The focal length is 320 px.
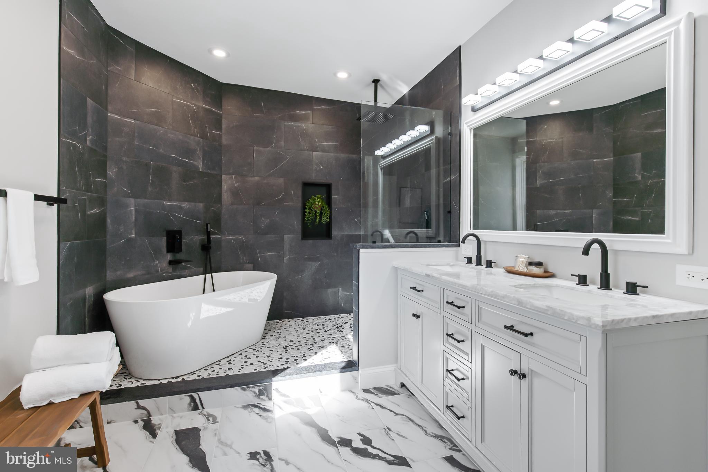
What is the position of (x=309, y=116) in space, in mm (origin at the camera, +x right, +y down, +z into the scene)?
(-541, -1472, 3959)

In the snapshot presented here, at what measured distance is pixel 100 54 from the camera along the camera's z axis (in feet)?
8.48

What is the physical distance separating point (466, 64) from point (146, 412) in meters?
3.50

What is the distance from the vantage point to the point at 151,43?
9.54 feet

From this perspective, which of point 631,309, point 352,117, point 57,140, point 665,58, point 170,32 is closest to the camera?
point 631,309

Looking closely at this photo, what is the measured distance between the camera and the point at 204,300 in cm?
249

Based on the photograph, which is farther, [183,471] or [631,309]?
[183,471]

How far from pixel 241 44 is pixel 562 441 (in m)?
3.42

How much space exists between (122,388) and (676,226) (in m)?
3.18

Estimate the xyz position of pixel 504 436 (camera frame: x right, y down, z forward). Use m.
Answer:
(0.66, 0.89, 1.42)

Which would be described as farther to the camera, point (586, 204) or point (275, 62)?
point (275, 62)

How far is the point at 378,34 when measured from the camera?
8.71 feet

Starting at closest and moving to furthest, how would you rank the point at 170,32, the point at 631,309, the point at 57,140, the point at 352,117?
the point at 631,309 < the point at 57,140 < the point at 170,32 < the point at 352,117

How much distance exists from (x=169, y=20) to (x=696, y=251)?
355 centimetres

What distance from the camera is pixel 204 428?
1.98m

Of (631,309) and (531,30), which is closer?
(631,309)

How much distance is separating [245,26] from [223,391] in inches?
109

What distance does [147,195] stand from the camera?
303 centimetres

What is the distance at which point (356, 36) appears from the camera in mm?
2691

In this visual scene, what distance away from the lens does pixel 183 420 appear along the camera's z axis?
6.74 feet

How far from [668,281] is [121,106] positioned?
389 centimetres

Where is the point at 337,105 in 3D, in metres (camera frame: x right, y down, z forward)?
(-0.20, -1.65, 4.09)

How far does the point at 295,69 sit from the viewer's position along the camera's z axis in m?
3.28
